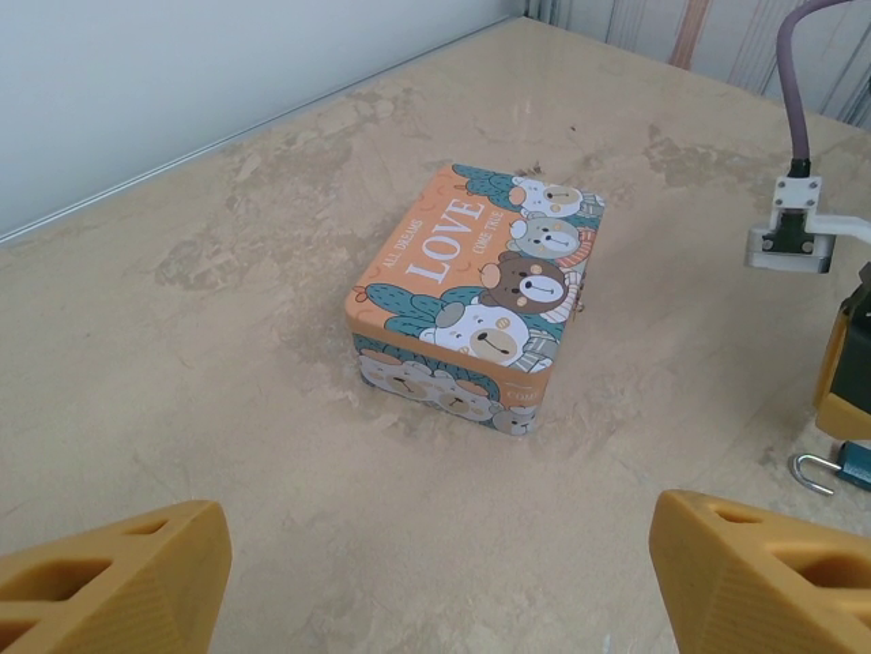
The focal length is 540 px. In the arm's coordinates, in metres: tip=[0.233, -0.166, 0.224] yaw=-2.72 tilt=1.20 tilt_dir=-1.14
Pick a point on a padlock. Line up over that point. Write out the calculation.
Padlock: pixel (847, 468)
Spot straight below the gripper: below the image
Error right in the image ≈ 0.235 m
Error up in the image ≈ 0.116 m
Image right, in the arm's axes = (cos(yaw), sin(yaw)) = (cos(-2.72), sin(-2.72)) = (-0.912, -0.409)
Image up, in the arm's axes = (-sin(yaw), cos(yaw)) = (0.409, -0.912)
Move = error right × image right + error up × image up = 0.235 × (-0.912, -0.409) + 0.116 × (0.409, -0.912) = (-0.167, -0.202) m
Target = tip + move = (0.233, -0.166) + (-0.167, -0.202) = (0.066, -0.368) m
Distance to move = √((-0.167)² + (-0.202)²) = 0.262 m
Already lined up (within 0.02 m)? 0.262 ≥ 0.02, so no
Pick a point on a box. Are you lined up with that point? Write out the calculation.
Box: pixel (477, 307)
Spot straight below the gripper: below the image
Error right in the image ≈ 0.017 m
Error up in the image ≈ 0.187 m
Image right, in the arm's axes = (cos(yaw), sin(yaw)) = (cos(-2.72), sin(-2.72)) = (-0.912, -0.409)
Image up, in the arm's axes = (-sin(yaw), cos(yaw)) = (0.409, -0.912)
Move = error right × image right + error up × image up = 0.017 × (-0.912, -0.409) + 0.187 × (0.409, -0.912) = (0.061, -0.177) m
Target = tip + move = (0.233, -0.166) + (0.061, -0.177) = (0.294, -0.343) m
Distance to move = √(0.061² + (-0.177)²) = 0.187 m
Lined up (within 0.02 m)? 0.187 ≥ 0.02, so no
